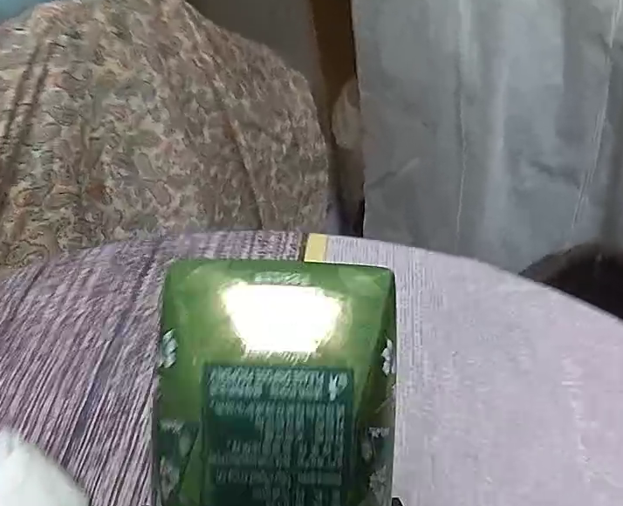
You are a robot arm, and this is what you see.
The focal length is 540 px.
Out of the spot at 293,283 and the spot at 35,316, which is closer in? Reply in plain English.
The spot at 293,283 is in front.

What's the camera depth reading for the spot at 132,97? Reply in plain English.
That's 23.9 inches.

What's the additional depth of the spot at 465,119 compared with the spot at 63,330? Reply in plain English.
It's 12.8 inches deeper.

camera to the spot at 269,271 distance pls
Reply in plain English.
About 4.3 inches from the camera.

